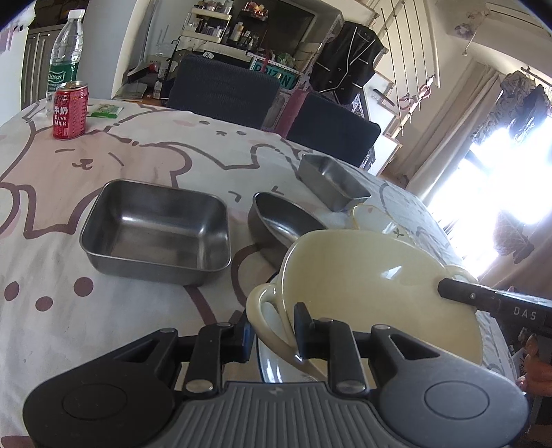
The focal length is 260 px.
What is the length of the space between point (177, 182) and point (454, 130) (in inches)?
122.57

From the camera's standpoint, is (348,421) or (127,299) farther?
(127,299)

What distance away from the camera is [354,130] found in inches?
41.21

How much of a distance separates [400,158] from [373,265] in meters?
3.294

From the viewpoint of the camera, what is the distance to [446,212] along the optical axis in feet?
8.108

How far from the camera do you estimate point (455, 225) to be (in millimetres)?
2351

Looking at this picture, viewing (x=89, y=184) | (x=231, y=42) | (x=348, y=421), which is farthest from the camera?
(x=231, y=42)

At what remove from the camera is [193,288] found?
0.243 metres

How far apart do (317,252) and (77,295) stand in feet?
0.702

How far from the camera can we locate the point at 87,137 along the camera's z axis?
32.2 centimetres

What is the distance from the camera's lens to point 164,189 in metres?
0.253

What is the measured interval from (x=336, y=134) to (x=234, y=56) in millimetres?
1247

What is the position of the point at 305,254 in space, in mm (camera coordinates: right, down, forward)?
(22, 2, 182)

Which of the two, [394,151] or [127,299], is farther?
[394,151]

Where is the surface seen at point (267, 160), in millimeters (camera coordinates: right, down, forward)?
(-15, -185, 494)

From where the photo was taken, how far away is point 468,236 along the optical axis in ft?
7.161

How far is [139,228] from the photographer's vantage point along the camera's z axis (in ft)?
0.853
